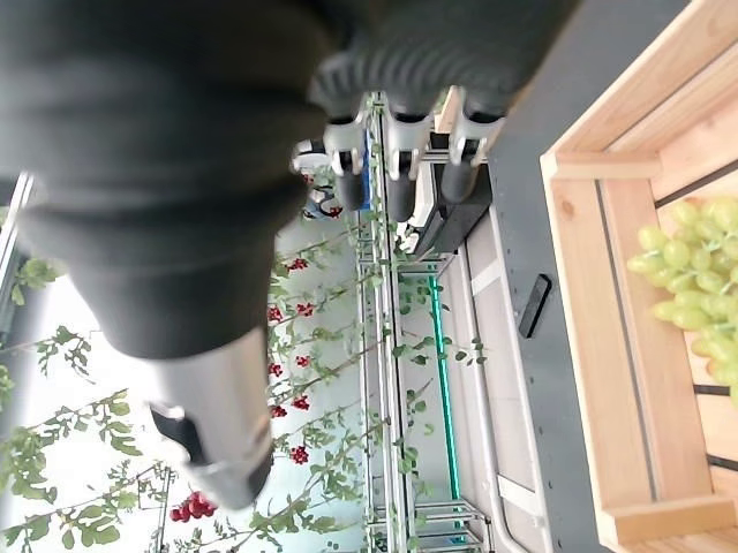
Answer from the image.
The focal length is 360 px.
How far away from the viewer does point [144, 350] sit? I need it in inches.
2.7 in.
Which lies at the greater depth: point [238, 360] or point [559, 230]?
Point [559, 230].
Please give distance of point [659, 330] from point [144, 350]. I need it in inches.
16.5 in.
Estimate the distance between the camera and point [155, 107]. I need it in inches.
1.9 in.
Tell me how far into the scene point [659, 330] sits, measured from the camera. I need it in inches.
13.2 in.
What's the depth of point [141, 290] in this frame? I need it in inches.
2.4 in.
Checking: how far is point [609, 278] from my camera right now? I need it in inches.
13.3 in.
Please estimate how far point [609, 278] lies from point [238, 360]. I need it in inches.
14.7 in.
